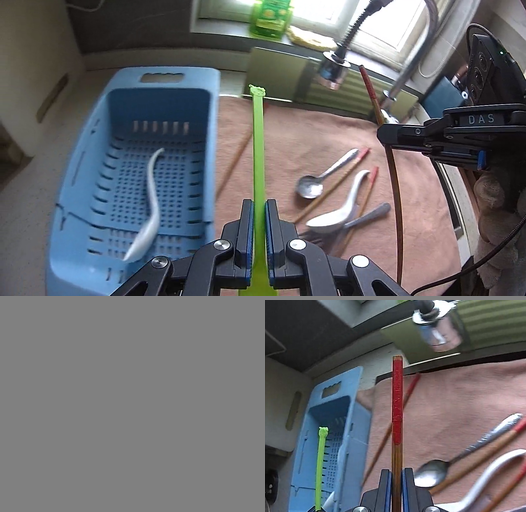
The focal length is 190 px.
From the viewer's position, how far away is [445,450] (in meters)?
0.243

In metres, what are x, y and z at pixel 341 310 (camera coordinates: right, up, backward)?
(-0.133, 0.244, -0.422)

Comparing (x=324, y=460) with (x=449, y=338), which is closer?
(x=449, y=338)

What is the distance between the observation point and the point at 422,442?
0.878 ft

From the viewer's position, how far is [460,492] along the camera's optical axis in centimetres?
20.7

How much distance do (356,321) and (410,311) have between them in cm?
14.7

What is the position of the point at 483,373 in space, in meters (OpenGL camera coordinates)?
(0.128, 0.050, -0.255)

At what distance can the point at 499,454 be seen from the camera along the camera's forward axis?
0.198 metres

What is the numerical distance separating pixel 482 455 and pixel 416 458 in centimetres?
9.7

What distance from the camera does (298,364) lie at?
585 millimetres

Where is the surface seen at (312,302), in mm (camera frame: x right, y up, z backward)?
(-191, 245, -363)

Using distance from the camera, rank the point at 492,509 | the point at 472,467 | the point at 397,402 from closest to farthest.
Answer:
the point at 397,402
the point at 492,509
the point at 472,467

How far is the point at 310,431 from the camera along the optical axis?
1.366ft

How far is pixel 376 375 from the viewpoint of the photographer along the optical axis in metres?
0.447

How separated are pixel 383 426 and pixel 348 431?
0.064m

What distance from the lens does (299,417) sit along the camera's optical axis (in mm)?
593

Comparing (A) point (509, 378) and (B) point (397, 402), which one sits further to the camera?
(A) point (509, 378)

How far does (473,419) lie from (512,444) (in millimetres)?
64

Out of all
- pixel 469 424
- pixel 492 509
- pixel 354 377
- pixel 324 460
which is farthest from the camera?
pixel 324 460

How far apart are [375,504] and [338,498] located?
0.210 metres

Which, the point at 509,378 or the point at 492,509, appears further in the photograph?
the point at 509,378

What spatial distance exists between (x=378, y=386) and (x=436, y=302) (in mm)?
231

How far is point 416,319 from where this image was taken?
198 mm
